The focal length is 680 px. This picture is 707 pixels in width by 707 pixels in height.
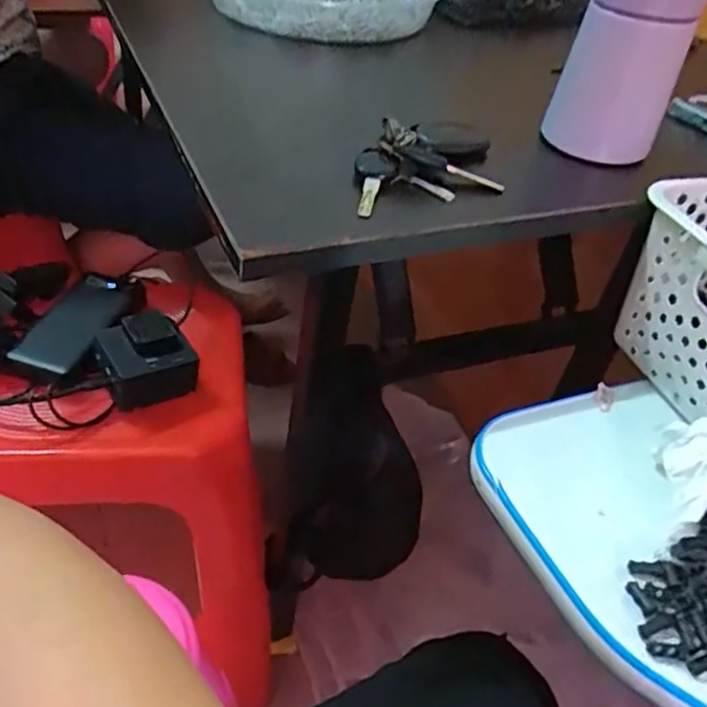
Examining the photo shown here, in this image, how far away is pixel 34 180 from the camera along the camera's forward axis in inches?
32.91

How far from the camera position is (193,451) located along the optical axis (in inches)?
24.11

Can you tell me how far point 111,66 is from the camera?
1.615 metres

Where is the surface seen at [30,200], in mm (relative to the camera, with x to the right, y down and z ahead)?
(-424, -201, 863)

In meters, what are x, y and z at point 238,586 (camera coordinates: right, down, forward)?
(-0.146, 0.292, 0.840)

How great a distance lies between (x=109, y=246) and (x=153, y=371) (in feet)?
1.145

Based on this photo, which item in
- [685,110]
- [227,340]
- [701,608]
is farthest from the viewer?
[227,340]

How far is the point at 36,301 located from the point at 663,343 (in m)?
0.586

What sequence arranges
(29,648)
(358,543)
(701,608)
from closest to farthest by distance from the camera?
(29,648)
(701,608)
(358,543)

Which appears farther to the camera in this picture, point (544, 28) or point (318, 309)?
point (544, 28)

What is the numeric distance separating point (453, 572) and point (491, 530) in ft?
0.231

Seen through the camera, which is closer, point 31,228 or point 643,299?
point 643,299

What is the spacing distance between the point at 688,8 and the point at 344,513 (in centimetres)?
57.5

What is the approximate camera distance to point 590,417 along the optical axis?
1.444 feet

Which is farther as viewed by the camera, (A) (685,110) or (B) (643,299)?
(A) (685,110)

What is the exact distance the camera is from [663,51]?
449mm

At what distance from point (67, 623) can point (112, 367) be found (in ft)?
1.340

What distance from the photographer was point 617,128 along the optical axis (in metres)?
0.482

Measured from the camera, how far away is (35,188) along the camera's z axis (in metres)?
0.848

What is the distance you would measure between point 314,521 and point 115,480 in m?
0.282

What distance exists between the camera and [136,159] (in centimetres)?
85.5

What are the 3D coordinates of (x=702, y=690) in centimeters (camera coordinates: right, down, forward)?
(15.4, 15.0, 31.1)

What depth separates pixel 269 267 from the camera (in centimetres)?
35.3
